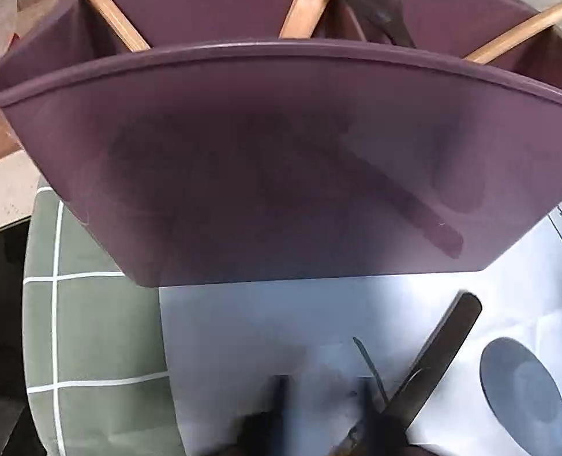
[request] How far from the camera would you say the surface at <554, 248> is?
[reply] approximately 15.9 cm
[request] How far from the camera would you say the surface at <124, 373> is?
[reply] approximately 12.1 cm
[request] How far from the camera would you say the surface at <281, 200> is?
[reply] approximately 9.9 cm
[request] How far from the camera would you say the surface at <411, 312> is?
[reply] approximately 13.9 cm
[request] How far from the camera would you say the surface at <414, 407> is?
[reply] approximately 11.5 cm
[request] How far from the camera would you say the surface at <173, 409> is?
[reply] approximately 11.7 cm
